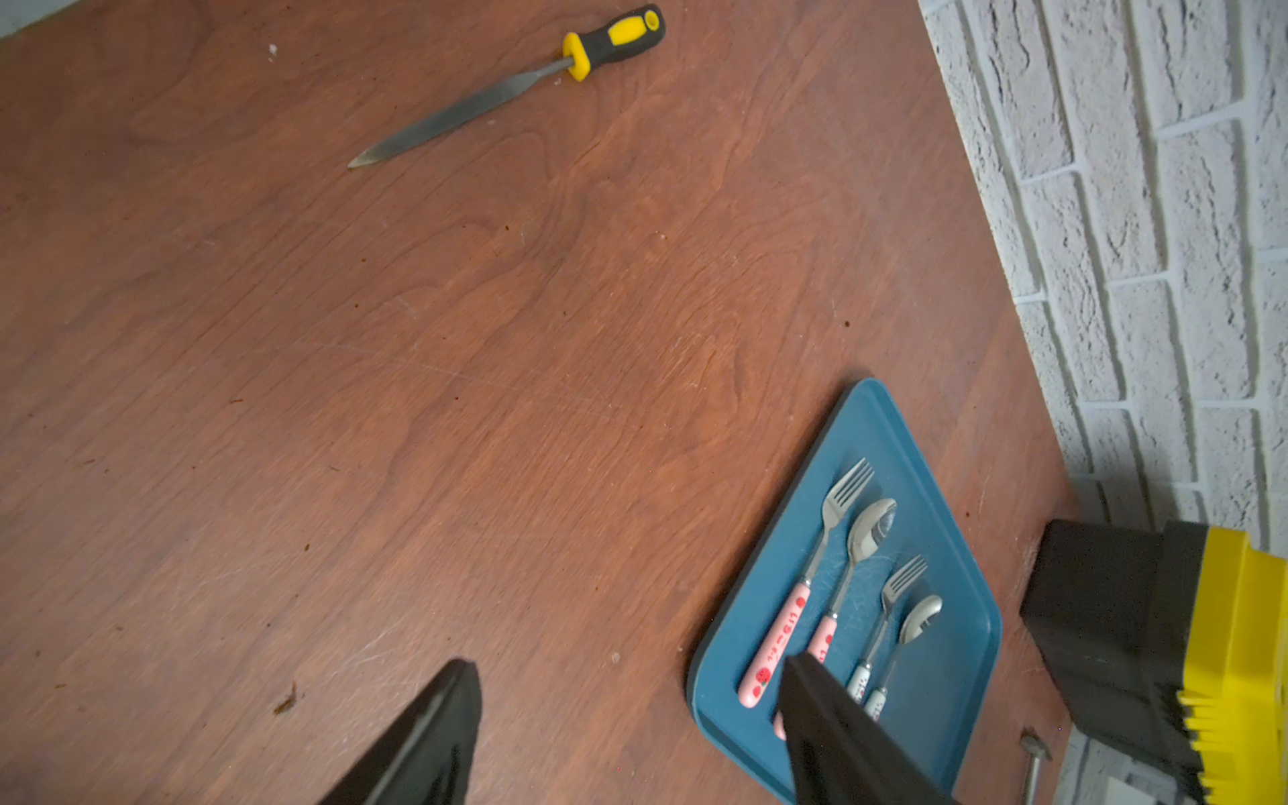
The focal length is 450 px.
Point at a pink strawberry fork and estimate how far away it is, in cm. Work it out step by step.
Location: (842, 496)
Opposite edges: (741, 703), (862, 459)
Size in the image = √((862 - 741)² + (703 - 459)²) = 272 px
True size ≈ 18.8 cm
Distance from the camera = focal length × true size / size in the image = 450 × 18.8 / 272 = 31.1 cm
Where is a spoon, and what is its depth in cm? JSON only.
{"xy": [928, 608], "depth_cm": 39.6}
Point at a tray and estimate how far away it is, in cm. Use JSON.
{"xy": [950, 658], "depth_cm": 46.6}
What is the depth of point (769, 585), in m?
0.31
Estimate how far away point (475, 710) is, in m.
0.09
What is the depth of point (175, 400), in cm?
15.3
